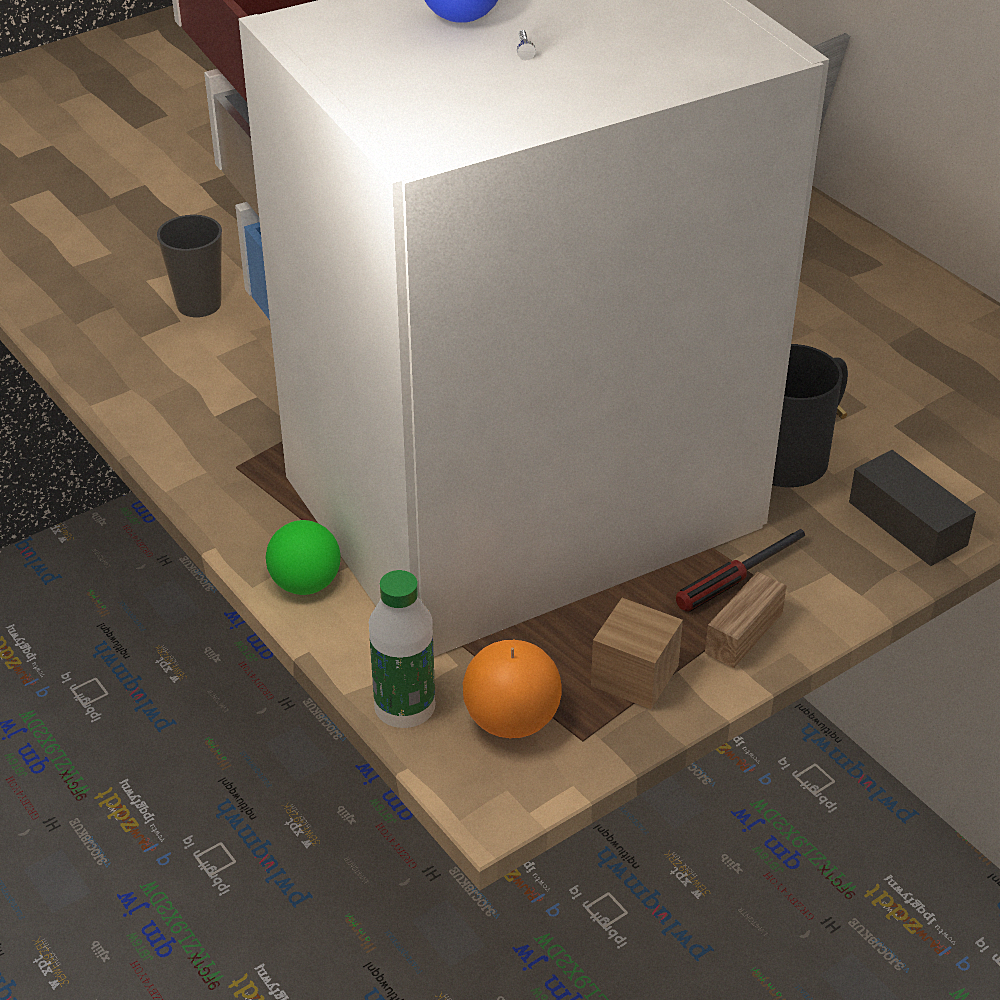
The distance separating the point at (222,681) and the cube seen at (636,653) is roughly 4 ft.
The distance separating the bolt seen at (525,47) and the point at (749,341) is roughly 1 ft.
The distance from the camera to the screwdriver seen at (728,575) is 5 ft.
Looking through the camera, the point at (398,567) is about 5 ft away.
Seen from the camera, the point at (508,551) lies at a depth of 5 ft.
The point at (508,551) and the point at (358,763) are 3 ft apart.
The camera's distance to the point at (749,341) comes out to 5 ft.
